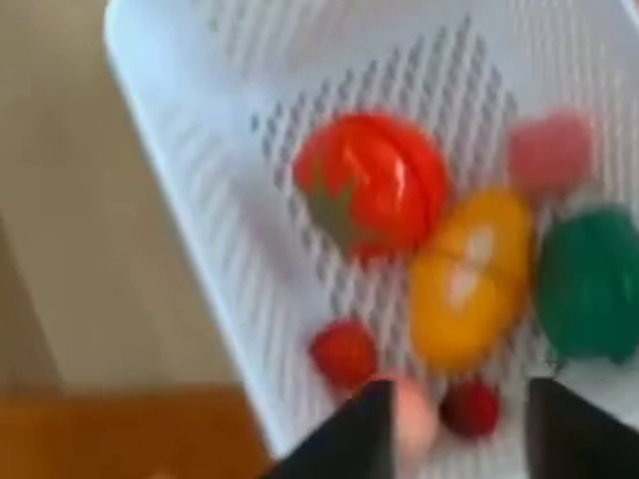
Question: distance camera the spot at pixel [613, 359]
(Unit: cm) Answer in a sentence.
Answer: The camera is 24.0 centimeters from the spot at pixel [613, 359].

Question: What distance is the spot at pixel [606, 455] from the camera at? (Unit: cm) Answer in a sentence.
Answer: Its depth is about 7.4 centimeters.

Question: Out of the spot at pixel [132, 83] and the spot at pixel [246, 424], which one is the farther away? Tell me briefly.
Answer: the spot at pixel [246, 424]

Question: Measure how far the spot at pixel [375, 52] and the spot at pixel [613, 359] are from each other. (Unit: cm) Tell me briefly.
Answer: Just about 15.8 centimeters.

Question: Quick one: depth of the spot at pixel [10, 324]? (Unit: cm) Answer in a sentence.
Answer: I'd say 31.6 centimeters.

